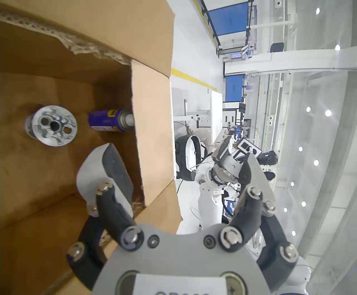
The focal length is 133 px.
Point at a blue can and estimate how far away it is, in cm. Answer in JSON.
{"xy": [108, 120], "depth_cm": 24.6}
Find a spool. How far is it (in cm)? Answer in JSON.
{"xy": [51, 129], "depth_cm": 18.7}
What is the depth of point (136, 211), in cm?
21.5
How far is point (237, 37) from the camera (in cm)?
434.5
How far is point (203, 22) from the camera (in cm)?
321.4
